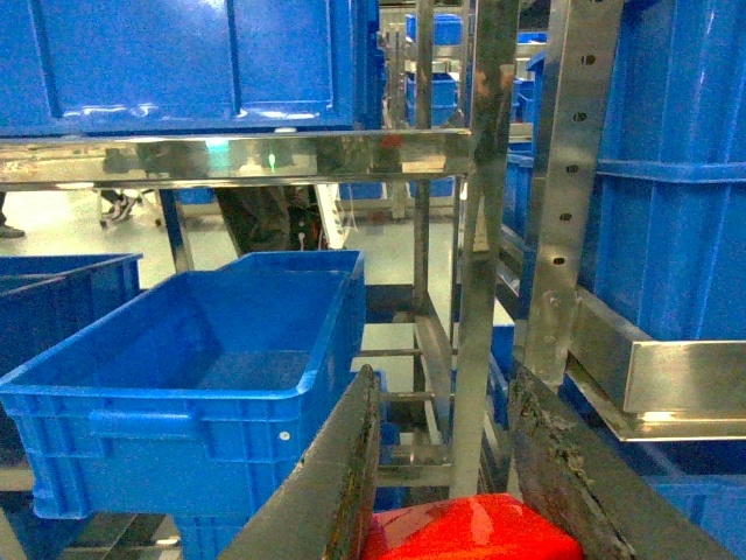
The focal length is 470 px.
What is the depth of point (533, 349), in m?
0.564
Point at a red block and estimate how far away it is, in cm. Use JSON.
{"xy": [491, 525], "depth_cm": 7.3}
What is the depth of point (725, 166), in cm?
37.6
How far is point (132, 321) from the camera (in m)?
0.697
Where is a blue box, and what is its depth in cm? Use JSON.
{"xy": [182, 349], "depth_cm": 84.7}
